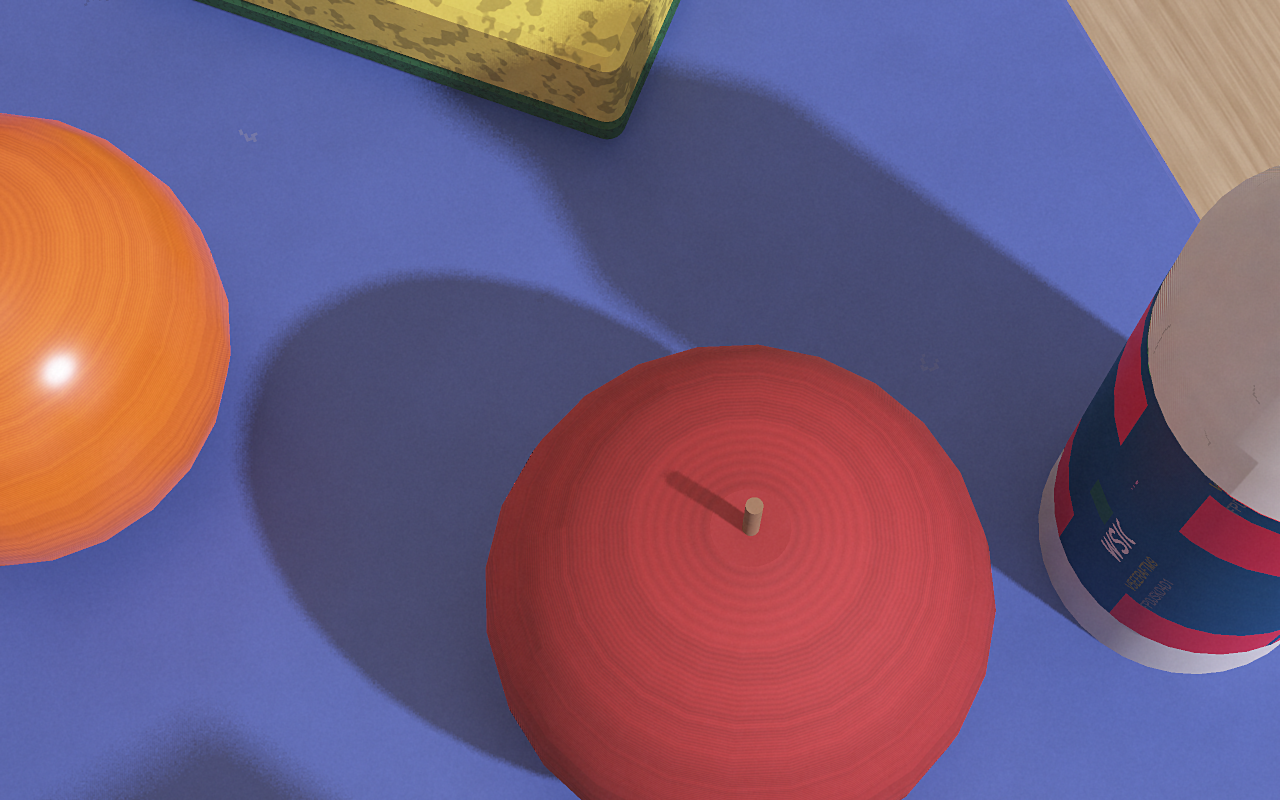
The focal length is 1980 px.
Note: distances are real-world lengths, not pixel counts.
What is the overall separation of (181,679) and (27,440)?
65 millimetres

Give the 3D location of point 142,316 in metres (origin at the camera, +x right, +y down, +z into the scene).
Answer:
(-0.079, -0.013, 0.316)

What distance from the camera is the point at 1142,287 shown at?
382 mm

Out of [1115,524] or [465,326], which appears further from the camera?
[465,326]

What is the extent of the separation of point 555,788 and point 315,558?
0.061 m

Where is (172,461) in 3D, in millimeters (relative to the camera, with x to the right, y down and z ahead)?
(-78, 10, 331)

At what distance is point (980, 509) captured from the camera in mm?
365

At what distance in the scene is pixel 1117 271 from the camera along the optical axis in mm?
383

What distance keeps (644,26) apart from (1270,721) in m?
0.171

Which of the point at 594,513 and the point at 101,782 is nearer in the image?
the point at 594,513

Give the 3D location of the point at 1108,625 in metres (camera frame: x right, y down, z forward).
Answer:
(0.082, 0.040, 0.348)

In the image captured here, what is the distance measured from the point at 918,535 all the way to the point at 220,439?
143 mm

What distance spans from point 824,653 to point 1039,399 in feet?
0.358

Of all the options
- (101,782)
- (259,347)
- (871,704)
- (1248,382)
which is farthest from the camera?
(259,347)

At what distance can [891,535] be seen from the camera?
0.289 m

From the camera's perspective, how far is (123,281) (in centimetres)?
31.4

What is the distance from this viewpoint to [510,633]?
0.989 feet

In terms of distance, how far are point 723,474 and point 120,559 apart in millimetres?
131

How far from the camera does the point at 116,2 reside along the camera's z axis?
404 mm

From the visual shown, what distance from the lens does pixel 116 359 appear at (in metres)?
0.312

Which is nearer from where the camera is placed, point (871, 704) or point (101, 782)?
point (871, 704)

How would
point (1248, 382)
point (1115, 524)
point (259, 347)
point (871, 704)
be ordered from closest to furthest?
point (1248, 382)
point (871, 704)
point (1115, 524)
point (259, 347)

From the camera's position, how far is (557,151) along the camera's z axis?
392 mm
